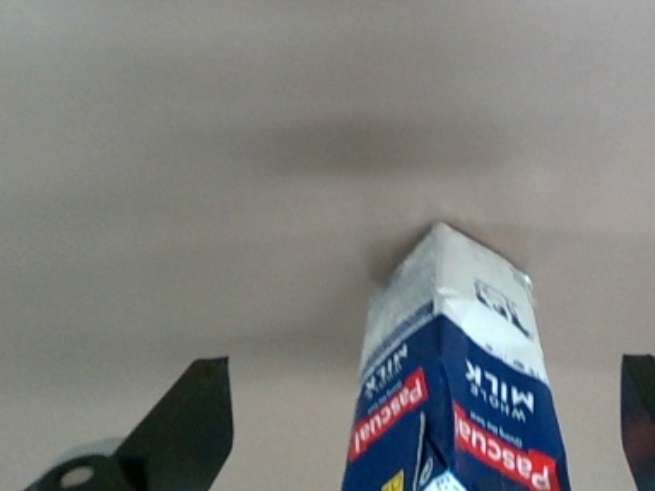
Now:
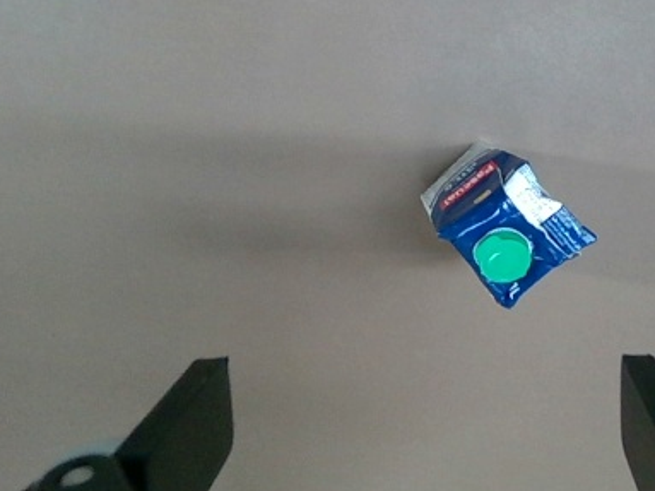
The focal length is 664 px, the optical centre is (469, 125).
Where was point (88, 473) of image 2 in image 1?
on the gripper
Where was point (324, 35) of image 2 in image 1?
[197, 105]
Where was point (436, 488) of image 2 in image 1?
out of view
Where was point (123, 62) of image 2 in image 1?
out of view
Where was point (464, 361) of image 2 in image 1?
hidden
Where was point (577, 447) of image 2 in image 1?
out of view
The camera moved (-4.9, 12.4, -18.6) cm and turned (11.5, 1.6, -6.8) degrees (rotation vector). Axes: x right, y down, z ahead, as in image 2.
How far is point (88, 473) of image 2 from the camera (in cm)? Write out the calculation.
In image 1: it moves with the camera, so can't triangulate
Depth ≈ 10.4 cm
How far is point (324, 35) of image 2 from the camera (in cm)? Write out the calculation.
In image 1: (197, 105)
Lens distortion: small
Without the rotation = (197, 105) rotated by (-11.5, -1.6, 6.8) degrees = (169, 205)
Parallax in y = 205 - 35 = 170 px
Pixels from centre = 205 - 125 = 80 px
Depth = (focal length × move down - pixels from centre × move ahead) / parallax = (664 × 12.4 - 80 × (-18.6)) / 170 = (8233.6 - (-1488)) / 170 = 9721.6 / 170 = 57.2 cm
